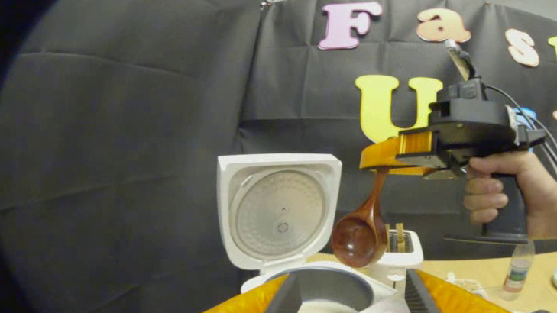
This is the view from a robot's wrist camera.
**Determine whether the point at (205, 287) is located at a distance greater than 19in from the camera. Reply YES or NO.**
YES

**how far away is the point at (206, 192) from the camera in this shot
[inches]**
37.0in

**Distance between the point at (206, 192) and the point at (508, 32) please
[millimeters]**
1608mm

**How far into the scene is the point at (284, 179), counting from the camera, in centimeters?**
45.1cm

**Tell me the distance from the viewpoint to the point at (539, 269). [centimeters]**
37.3cm

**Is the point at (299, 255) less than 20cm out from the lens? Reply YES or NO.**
NO

